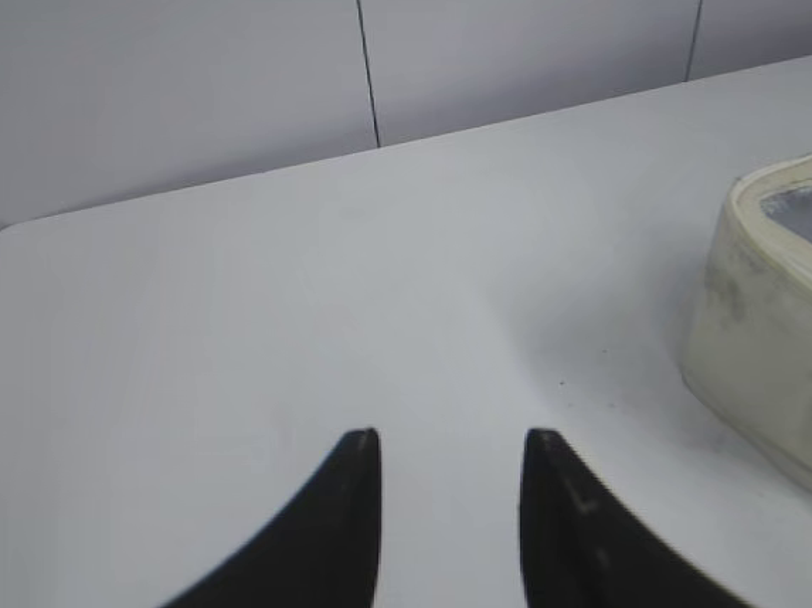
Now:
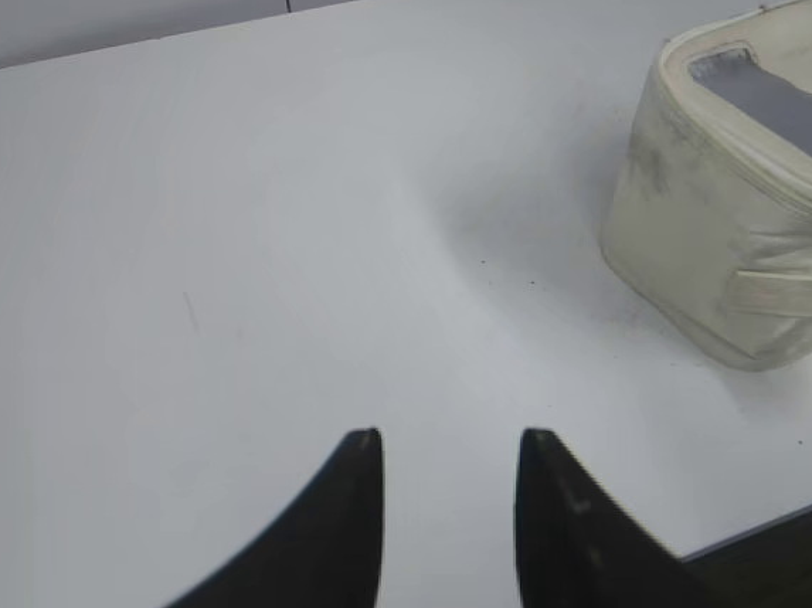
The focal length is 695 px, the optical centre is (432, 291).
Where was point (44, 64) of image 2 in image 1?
[164, 196]
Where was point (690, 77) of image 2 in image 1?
[763, 213]
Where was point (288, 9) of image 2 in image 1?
[378, 144]
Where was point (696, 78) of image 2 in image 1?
[769, 214]
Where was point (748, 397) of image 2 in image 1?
out of view
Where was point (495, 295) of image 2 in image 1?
[574, 416]
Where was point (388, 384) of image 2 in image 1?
[470, 504]
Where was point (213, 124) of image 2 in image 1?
[309, 249]
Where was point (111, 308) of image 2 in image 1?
[212, 420]
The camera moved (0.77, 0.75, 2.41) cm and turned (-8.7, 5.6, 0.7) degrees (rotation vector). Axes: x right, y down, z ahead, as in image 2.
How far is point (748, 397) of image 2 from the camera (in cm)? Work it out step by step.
In image 1: out of view, so can't triangulate
Estimated depth ~ 39.6 cm
